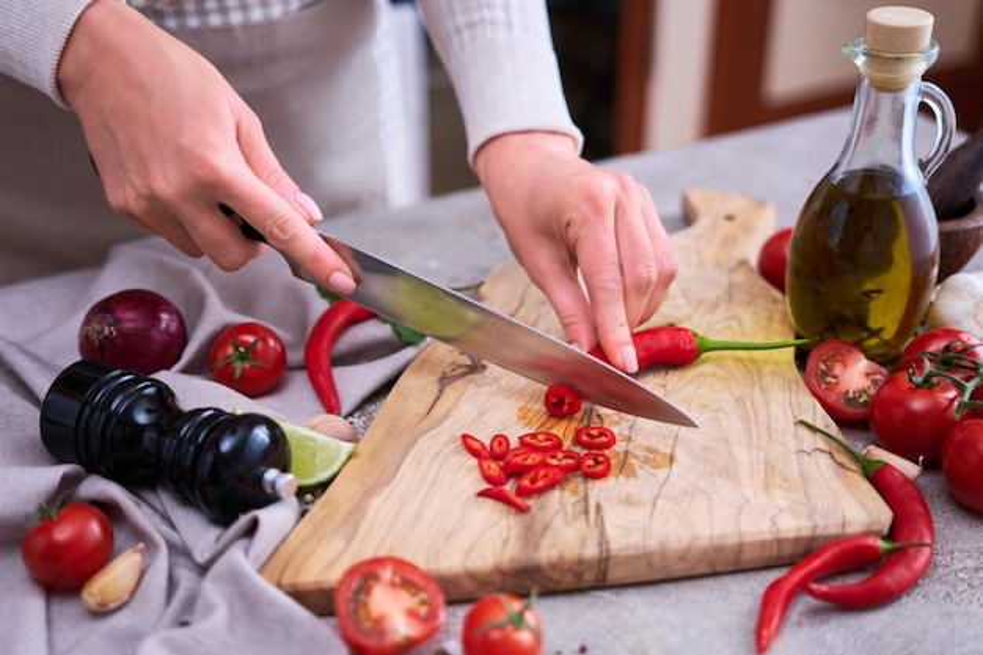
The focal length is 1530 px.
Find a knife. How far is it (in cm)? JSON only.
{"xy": [486, 333], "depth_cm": 74.6}
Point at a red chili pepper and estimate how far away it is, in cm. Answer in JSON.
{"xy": [687, 346], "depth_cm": 77.3}
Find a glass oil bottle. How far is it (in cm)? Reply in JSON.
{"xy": [873, 198], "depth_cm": 74.3}
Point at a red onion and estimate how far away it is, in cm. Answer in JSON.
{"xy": [134, 332], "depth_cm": 76.9}
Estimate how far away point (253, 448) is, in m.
0.664
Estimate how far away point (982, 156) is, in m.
0.788
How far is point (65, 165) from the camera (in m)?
0.890
